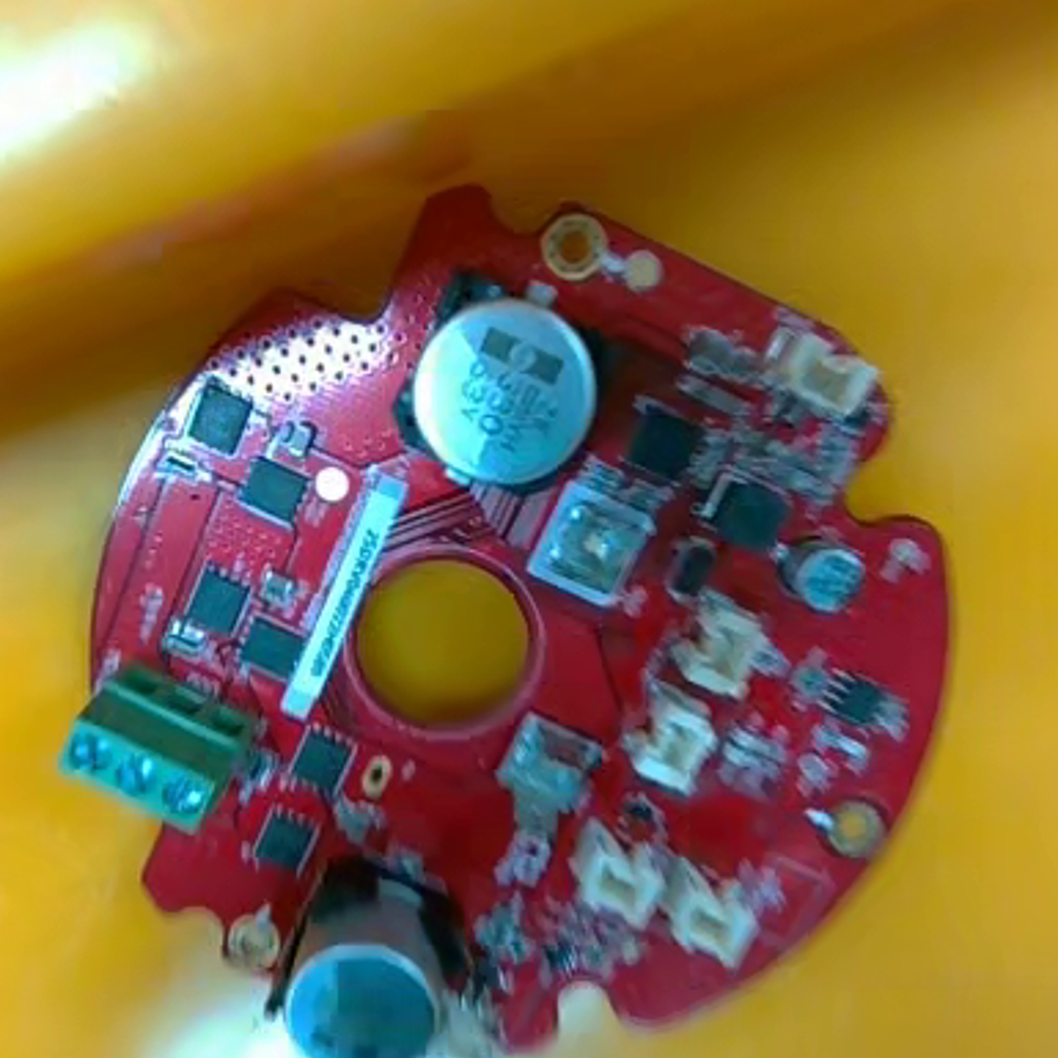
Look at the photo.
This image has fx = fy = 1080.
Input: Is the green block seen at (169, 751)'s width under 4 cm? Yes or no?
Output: yes
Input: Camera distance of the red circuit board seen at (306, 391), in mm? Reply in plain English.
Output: The red circuit board seen at (306, 391) appears at a camera distance of 108 mm.
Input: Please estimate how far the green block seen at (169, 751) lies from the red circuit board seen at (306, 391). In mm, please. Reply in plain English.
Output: Taking depth into account, the green block seen at (169, 751) and the red circuit board seen at (306, 391) are 38 mm apart.
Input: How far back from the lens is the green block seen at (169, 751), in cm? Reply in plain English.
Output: The green block seen at (169, 751) has a depth from the camera of 10.7 cm.
